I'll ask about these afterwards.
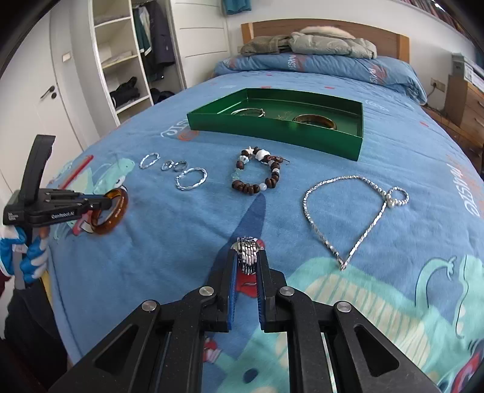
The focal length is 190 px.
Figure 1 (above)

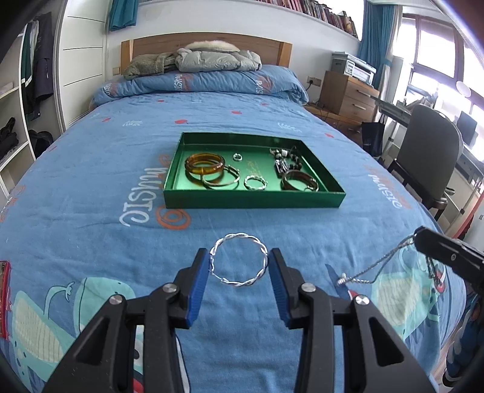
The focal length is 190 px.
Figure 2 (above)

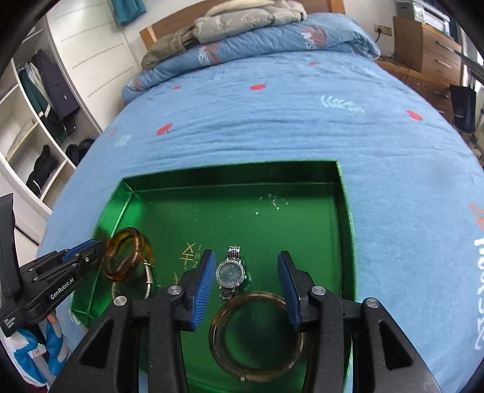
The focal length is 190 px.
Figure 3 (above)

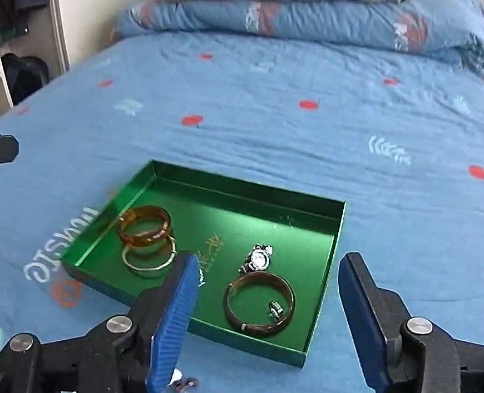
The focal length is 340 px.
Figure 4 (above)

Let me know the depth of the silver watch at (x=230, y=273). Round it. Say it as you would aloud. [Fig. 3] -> fourteen centimetres
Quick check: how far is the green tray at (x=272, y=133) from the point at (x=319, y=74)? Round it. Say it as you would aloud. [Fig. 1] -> one hundred eight centimetres
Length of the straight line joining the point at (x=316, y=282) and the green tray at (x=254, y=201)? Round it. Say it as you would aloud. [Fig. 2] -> fourteen centimetres
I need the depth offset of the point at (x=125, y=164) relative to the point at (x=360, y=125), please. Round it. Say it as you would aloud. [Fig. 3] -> nine centimetres
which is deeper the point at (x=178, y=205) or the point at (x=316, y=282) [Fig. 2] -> the point at (x=178, y=205)
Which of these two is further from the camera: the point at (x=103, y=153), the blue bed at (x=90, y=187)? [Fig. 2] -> the point at (x=103, y=153)
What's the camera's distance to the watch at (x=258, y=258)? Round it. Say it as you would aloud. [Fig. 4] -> forty centimetres
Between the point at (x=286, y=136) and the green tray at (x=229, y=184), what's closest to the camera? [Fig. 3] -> the green tray at (x=229, y=184)
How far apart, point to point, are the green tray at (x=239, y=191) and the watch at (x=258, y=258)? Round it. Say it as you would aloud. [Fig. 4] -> twelve centimetres
